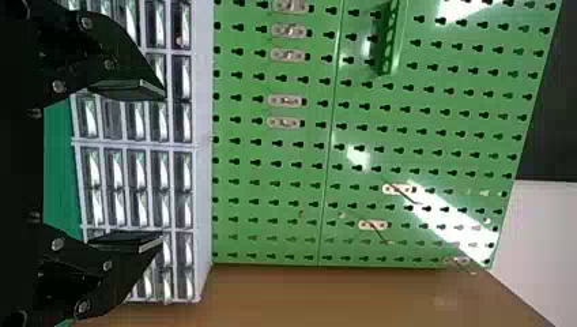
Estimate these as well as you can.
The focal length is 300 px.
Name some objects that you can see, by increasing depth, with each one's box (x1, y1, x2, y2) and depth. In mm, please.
white drawer organizer: [64, 0, 214, 302], 597 mm
small metal bracket: [271, 23, 308, 38], 721 mm
small metal bracket: [271, 48, 306, 63], 731 mm
small metal bracket: [267, 94, 306, 108], 758 mm
small metal bracket: [267, 117, 301, 129], 786 mm
green metal pegboard: [214, 0, 561, 267], 789 mm
small metal bracket: [382, 184, 418, 195], 836 mm
small metal bracket: [358, 219, 389, 230], 861 mm

